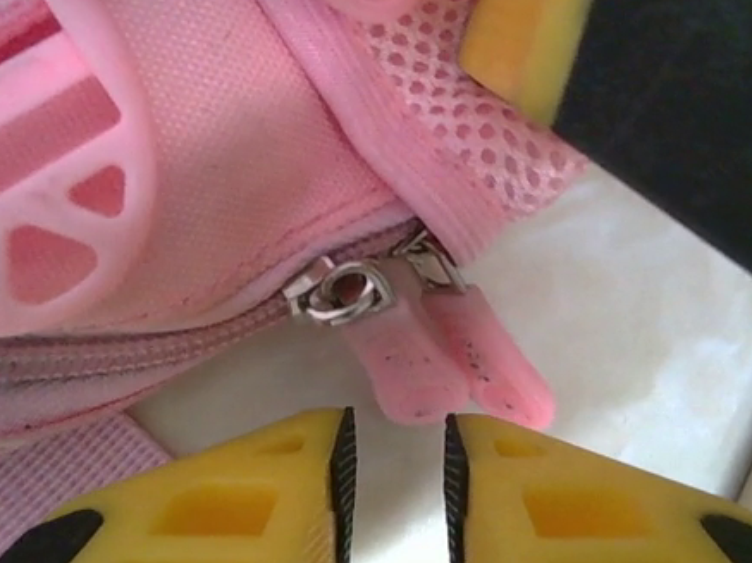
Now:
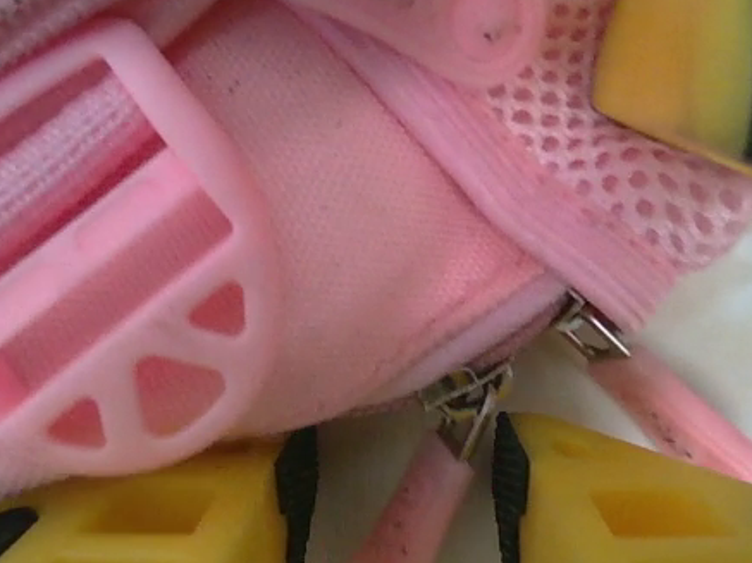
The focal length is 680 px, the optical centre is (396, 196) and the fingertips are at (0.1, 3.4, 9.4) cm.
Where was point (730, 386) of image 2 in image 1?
[514, 312]
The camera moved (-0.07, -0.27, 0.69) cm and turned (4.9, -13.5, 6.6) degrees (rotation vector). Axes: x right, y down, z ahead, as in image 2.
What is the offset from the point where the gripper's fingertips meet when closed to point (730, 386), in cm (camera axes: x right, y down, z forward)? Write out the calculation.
Same point in image 1: (514, 312)
Lens distortion: too large to triangulate
Depth by eye ≈ 9.6 cm
Right of the camera = (x - centre x) · depth / focal length = (730 - 396) · 9.6 / 680 = 4.7 cm
Down from the camera = (y - centre y) · depth / focal length = (386 - 196) · 9.6 / 680 = 2.7 cm
From the fingertips = (right, down, depth) - fingertips = (4.7, 2.7, 9.6) - (0.1, 3.4, 9.4) = (4.6, -0.7, 0.2) cm
Between the fingers? maybe
